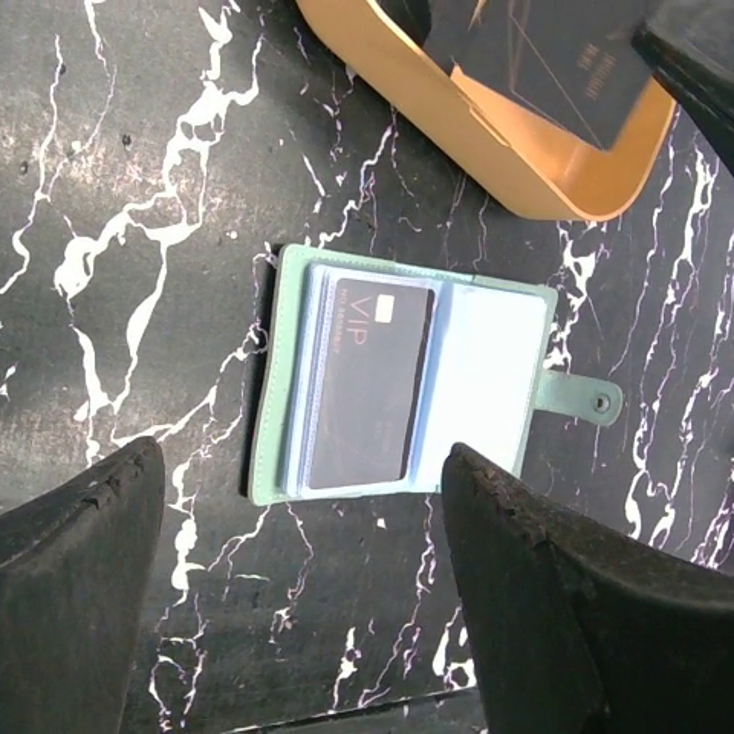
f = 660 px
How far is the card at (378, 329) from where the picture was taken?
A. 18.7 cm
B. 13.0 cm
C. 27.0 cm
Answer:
C. 27.0 cm
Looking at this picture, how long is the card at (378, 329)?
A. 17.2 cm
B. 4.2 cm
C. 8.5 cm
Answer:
C. 8.5 cm
